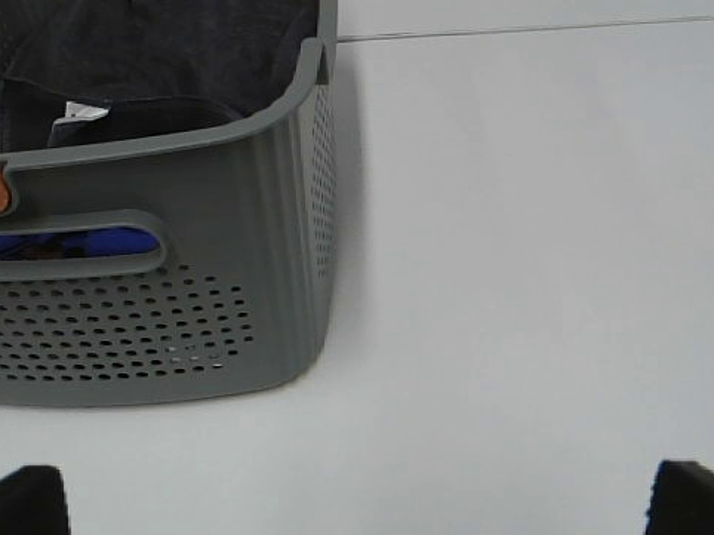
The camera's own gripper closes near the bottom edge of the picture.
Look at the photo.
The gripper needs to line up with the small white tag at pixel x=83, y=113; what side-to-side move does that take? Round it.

left 16 centimeters

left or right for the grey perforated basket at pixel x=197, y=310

left

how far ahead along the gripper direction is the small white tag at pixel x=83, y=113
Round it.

35 centimeters

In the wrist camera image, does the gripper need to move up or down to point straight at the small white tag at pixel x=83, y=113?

up

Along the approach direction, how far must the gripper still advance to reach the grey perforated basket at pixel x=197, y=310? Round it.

24 centimeters

